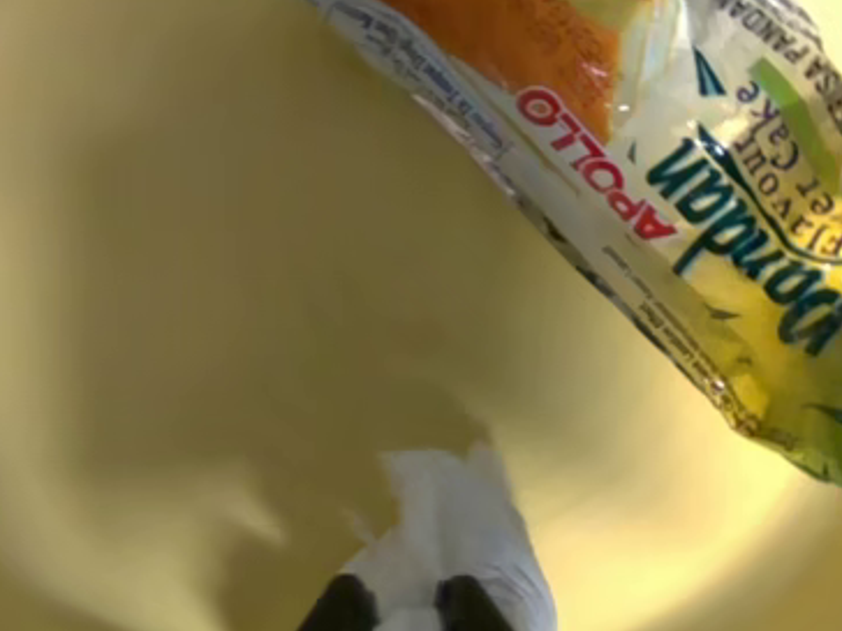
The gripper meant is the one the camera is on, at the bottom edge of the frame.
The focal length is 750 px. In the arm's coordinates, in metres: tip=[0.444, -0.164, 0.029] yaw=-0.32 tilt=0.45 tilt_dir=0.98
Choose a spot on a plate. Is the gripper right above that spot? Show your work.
Plate: at (151, 280)
Spot straight below the gripper: (367, 544)
Gap right in the picture: about -0.036 m
Gap up in the picture: about 0.044 m
Picture right, in the arm's axes = (cos(yaw), sin(yaw)) = (cos(-0.32), sin(-0.32)) = (0.949, -0.315)
Picture up, in the arm's axes = (-sin(yaw), cos(yaw)) = (0.315, 0.949)
Move = gap right * picture right + gap up * picture up = -0.036 * (0.949, -0.315) + 0.044 * (0.315, 0.949) = (-0.020, 0.053) m
New position = tip + move = (0.444, -0.164) + (-0.020, 0.053) = (0.424, -0.111) m
Distance to move = sqrt((-0.020)^2 + 0.053^2) = 0.057 m
Lined up (within 0.02 m)? 0.057 >= 0.02, so no
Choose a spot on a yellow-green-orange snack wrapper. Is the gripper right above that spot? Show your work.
Yellow-green-orange snack wrapper: at (727, 278)
Spot straight below the gripper: (367, 544)
Gap right in the picture: about 0.054 m
Gap up in the picture: about 0.044 m
Picture right, in the arm's axes = (cos(yaw), sin(yaw)) = (cos(-0.32), sin(-0.32)) = (0.949, -0.315)
Picture up, in the arm's axes = (-sin(yaw), cos(yaw)) = (0.315, 0.949)
Move = gap right * picture right + gap up * picture up = 0.054 * (0.949, -0.315) + 0.044 * (0.315, 0.949) = (0.065, 0.025) m
New position = tip + move = (0.444, -0.164) + (0.065, 0.025) = (0.509, -0.139) m
Distance to move = sqrt(0.065^2 + 0.025^2) = 0.070 m
Lined up (within 0.02 m)? 0.070 >= 0.02, so no
